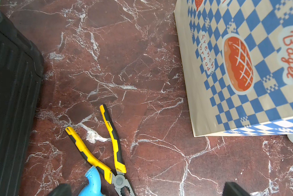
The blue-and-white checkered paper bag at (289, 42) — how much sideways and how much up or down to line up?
Right 91 millimetres, then up 72 millimetres
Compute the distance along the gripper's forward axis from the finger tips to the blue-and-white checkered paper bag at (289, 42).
Approximately 44 millimetres
